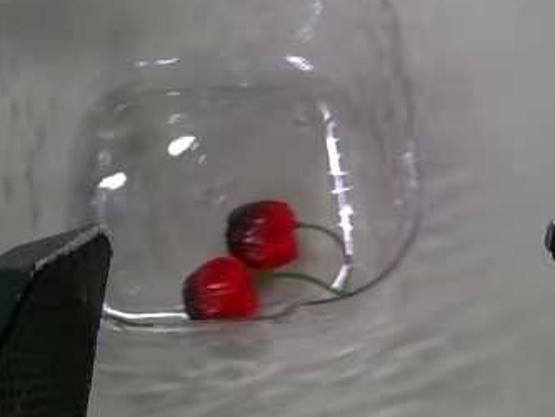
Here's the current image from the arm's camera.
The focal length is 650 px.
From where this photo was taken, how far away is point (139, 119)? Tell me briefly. Point (139, 119) appears at a camera distance of 30.7 cm.
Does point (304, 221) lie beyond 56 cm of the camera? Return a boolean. False
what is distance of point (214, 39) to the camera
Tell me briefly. Looking through the camera, point (214, 39) is about 32.3 cm away.
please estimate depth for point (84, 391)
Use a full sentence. In this image, the depth of point (84, 391) is roughly 8.5 cm.
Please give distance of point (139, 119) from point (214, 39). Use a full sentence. The direct distance between point (139, 119) and point (214, 39) works out to 5.6 cm.
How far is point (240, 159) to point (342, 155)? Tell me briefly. Straight-line distance, point (240, 159) to point (342, 155): 4.6 cm.
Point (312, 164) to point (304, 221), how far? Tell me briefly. distance from point (312, 164) to point (304, 221) is roughly 2.8 cm
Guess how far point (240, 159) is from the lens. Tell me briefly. Looking through the camera, point (240, 159) is about 29.9 cm away.
